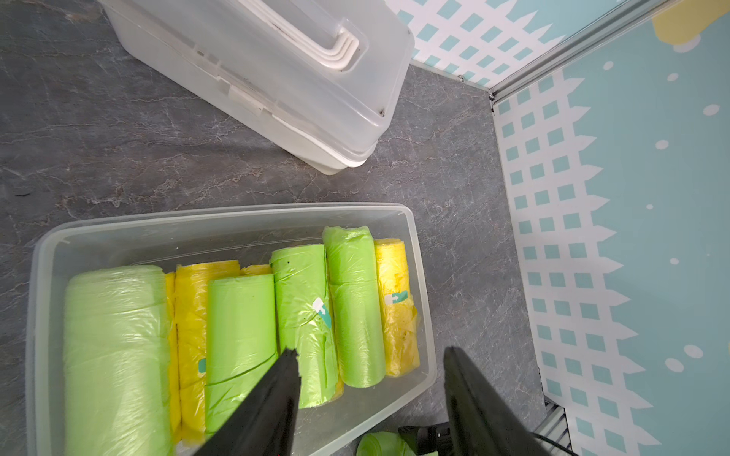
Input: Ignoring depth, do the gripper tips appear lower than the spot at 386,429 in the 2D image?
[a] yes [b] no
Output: b
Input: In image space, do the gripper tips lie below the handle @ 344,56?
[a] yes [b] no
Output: a
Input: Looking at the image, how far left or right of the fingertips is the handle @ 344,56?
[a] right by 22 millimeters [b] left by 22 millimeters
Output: b
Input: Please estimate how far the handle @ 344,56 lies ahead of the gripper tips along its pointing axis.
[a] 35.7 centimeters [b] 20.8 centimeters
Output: b
